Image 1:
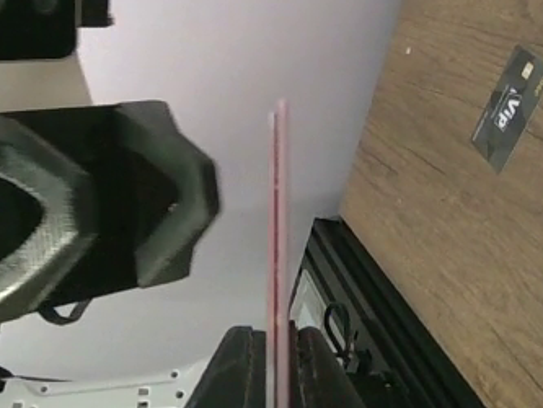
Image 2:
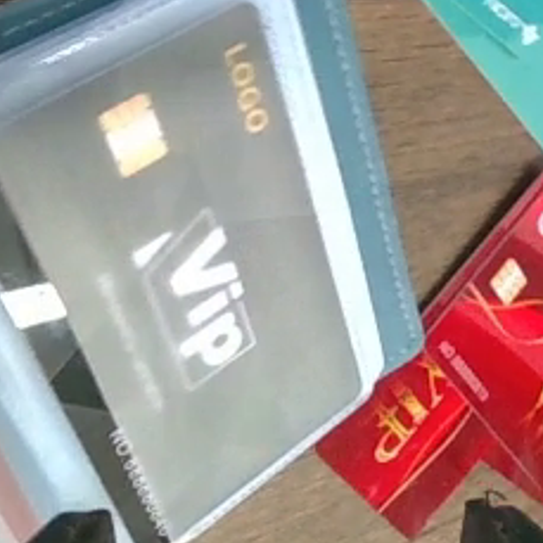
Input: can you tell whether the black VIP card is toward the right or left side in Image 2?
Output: Left
